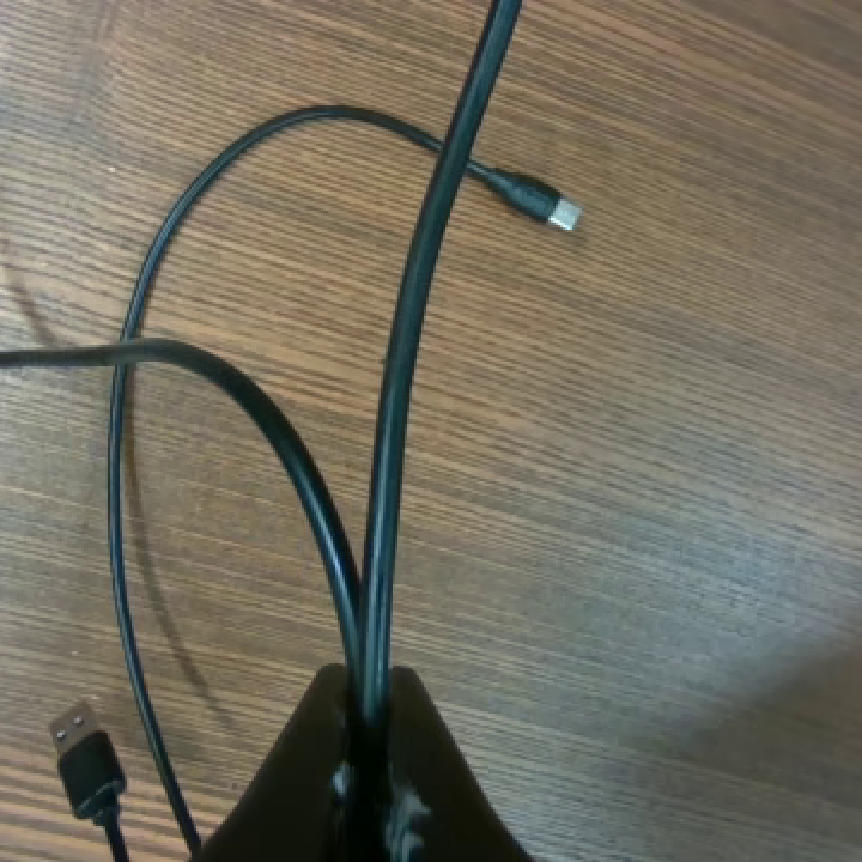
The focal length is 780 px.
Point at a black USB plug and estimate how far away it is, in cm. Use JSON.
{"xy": [94, 779], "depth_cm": 22.4}
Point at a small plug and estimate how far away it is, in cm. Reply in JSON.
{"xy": [530, 195], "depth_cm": 23.7}
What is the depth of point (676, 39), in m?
0.242
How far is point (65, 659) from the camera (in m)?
0.231
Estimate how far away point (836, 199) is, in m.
0.255
